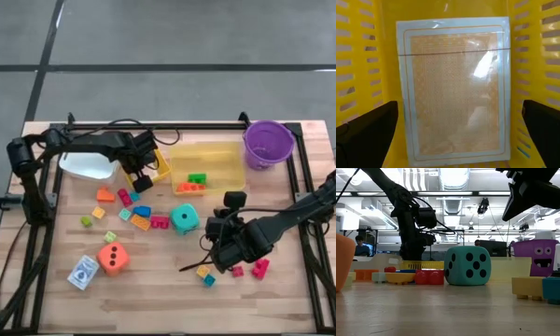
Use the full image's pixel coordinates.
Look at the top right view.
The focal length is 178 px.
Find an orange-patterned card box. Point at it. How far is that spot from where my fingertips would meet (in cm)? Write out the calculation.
Where the fingertips would meet: pixel (461, 107), depth: about 11.0 cm
Orange-patterned card box: pixel (454, 99), depth: about 10.5 cm
Forward = object depth - fingertip depth = 10.5 - 11.0 = -0.5 cm
Right of the fingertips: about -0.4 cm
Down from the fingertips: about -0.5 cm
Straight-line distance = sqrt(forward^2 + right^2 + down^2) = sqrt((-0.5)^2 + (-0.4)^2 + (-0.5)^2) = 0.8 cm
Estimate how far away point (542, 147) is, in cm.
8.9
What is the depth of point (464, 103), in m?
0.105
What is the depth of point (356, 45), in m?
0.095
